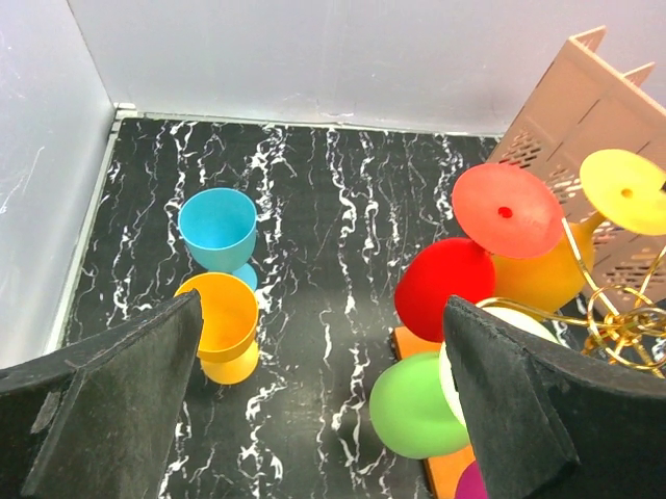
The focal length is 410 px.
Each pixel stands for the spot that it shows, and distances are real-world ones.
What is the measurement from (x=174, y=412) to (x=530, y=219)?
0.242 metres

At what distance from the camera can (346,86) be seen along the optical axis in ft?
2.373

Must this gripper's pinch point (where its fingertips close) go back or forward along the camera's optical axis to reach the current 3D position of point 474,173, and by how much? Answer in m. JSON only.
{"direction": "forward", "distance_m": 0.131}

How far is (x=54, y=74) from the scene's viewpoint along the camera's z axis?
1.807ft

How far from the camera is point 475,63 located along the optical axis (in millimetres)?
698

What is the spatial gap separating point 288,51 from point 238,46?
80 mm

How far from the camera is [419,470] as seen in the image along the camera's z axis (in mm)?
495

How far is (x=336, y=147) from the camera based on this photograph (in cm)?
74.1

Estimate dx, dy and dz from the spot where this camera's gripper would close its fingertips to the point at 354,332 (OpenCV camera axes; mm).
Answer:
(42, 93, 423)

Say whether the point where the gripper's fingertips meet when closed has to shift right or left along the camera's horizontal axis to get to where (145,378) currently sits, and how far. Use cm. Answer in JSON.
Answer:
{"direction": "left", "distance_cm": 4.4}

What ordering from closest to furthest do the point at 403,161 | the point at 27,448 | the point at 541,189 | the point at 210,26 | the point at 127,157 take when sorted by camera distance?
the point at 27,448 → the point at 541,189 → the point at 210,26 → the point at 127,157 → the point at 403,161

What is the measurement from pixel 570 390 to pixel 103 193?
69.5 centimetres

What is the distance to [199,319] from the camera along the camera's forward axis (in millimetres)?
147

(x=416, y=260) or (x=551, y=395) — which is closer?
(x=551, y=395)

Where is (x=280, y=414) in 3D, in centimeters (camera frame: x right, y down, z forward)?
(-5.6, 20.2, 50.7)

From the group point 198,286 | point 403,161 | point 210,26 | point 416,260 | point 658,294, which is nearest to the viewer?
point 416,260

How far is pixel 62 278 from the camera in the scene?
22.58 inches

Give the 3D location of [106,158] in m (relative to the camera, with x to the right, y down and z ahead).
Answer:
(-0.361, -0.155, 0.668)

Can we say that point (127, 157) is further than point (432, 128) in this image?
No

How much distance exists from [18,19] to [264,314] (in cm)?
46.3

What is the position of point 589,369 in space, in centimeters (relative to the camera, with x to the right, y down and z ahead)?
(5.2, 2.3, 7.9)

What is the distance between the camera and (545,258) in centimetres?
37.2

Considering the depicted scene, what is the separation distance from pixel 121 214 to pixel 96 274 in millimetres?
104

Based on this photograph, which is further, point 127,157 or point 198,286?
point 127,157

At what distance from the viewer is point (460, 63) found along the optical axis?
697 millimetres

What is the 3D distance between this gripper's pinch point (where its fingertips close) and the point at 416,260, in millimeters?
232

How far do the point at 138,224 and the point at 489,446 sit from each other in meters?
0.613
